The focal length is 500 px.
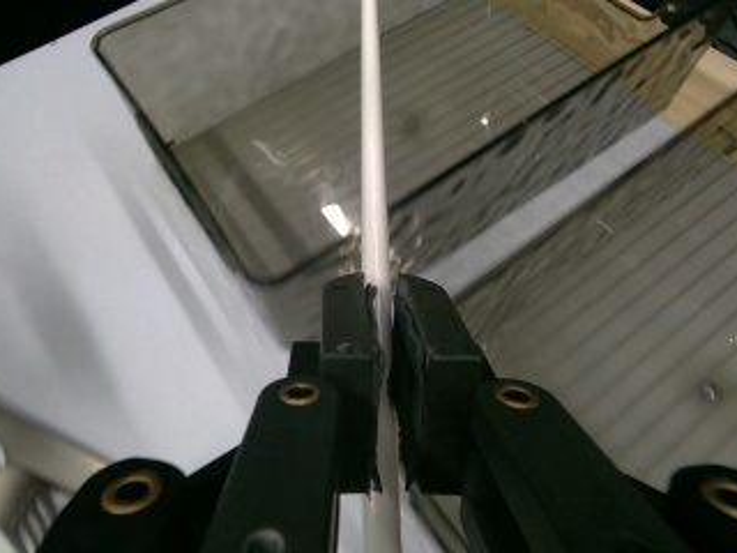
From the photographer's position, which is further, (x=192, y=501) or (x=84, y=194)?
(x=84, y=194)

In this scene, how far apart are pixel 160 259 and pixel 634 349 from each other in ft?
0.749

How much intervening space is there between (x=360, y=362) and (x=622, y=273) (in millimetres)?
207

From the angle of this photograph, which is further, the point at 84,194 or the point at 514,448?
the point at 84,194

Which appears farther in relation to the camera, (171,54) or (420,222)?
(171,54)

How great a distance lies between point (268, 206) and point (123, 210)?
81 mm

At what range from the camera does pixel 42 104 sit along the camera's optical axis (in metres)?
0.305

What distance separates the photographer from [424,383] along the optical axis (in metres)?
0.075

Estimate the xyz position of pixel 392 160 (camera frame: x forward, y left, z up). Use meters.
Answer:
(0.278, -0.013, 0.064)

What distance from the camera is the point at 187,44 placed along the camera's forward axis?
248 mm

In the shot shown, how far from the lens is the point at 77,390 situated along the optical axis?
0.221 m

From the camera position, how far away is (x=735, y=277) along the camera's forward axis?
241 millimetres

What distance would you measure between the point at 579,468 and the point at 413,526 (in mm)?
157

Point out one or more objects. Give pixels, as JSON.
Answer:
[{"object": "thin white stick", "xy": [371, 139]}]

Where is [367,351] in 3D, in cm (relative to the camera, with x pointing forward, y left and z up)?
(7.6, 0.0, -1.1)

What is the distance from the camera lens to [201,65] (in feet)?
0.858

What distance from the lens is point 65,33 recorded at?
348 mm

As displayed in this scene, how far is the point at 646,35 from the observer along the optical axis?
0.288 metres
